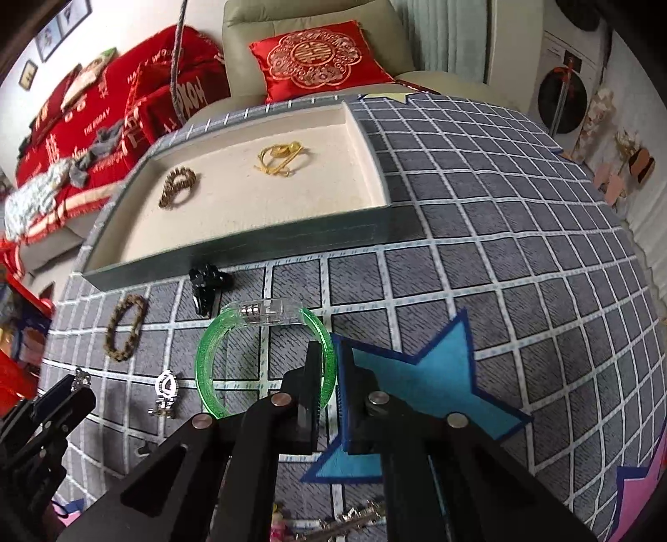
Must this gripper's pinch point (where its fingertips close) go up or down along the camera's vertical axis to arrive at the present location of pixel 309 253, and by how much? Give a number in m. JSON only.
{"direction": "up", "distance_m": 0.059}

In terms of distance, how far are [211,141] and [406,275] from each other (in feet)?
0.985

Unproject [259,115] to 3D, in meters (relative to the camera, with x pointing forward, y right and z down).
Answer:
(0.264, -0.084, -0.212)

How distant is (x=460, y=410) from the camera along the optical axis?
0.381ft

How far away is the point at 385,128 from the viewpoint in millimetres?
268

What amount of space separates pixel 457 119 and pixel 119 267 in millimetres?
442

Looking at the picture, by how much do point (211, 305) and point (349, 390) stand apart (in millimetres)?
128

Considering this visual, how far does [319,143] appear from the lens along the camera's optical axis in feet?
0.847

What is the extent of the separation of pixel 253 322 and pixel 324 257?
6.9 centimetres

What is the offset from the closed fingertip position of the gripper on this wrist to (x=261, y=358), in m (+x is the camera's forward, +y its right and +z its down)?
(0.018, -0.041, 0.008)

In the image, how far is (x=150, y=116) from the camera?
0.558 meters

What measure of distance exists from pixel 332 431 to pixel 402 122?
0.342 m

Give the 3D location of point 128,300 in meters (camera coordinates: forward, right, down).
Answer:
(0.180, -0.178, 0.014)

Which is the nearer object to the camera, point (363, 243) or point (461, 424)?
point (461, 424)

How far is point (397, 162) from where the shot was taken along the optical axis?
228 millimetres

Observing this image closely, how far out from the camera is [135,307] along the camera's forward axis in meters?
0.180

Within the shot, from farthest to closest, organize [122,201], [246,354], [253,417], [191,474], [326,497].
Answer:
[122,201], [246,354], [326,497], [253,417], [191,474]

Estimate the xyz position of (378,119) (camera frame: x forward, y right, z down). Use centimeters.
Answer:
(28.4, 6.9, -21.8)

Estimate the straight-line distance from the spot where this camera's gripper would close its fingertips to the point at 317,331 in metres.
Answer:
0.014

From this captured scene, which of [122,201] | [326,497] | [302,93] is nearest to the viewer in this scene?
[326,497]

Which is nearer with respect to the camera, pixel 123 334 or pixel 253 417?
pixel 253 417

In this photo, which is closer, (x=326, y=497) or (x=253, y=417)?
(x=253, y=417)

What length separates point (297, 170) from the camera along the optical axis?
23.3 centimetres

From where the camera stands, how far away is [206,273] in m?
0.165

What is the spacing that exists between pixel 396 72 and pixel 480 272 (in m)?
1.042

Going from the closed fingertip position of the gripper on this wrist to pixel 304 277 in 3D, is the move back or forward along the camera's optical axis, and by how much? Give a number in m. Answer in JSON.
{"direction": "forward", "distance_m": 0.043}

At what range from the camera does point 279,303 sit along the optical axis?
0.461ft
